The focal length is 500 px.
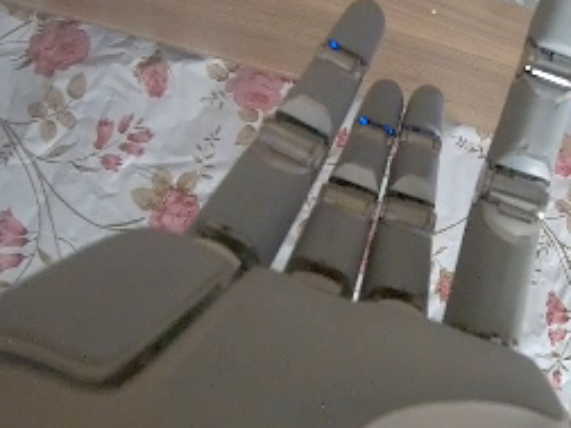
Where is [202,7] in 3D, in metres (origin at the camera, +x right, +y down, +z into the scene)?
(-0.066, -0.169, 0.482)

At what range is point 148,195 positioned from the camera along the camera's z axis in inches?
23.89

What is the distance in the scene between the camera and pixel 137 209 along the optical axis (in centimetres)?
60.5

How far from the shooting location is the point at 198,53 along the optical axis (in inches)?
23.57

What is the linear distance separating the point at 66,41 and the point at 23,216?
0.174 m

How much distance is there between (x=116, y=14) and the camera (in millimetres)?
559

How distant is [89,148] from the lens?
61.4 centimetres

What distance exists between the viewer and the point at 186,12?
502 mm

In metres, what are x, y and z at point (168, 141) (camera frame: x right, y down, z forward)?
(-0.115, -0.074, 0.611)

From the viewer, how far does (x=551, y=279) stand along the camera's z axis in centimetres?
53.4

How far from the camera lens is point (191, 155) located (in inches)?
23.92

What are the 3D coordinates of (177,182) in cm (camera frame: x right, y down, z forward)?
(-10.5, -3.3, 60.5)

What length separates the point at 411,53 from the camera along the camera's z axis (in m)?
0.434
